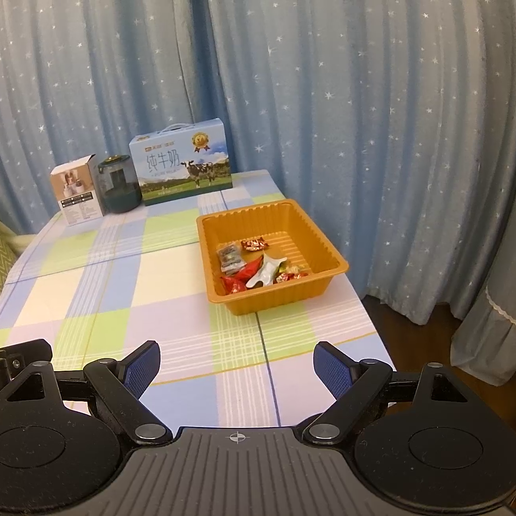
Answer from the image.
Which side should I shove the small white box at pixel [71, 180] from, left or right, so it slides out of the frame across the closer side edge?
right
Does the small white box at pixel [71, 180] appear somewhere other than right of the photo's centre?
yes
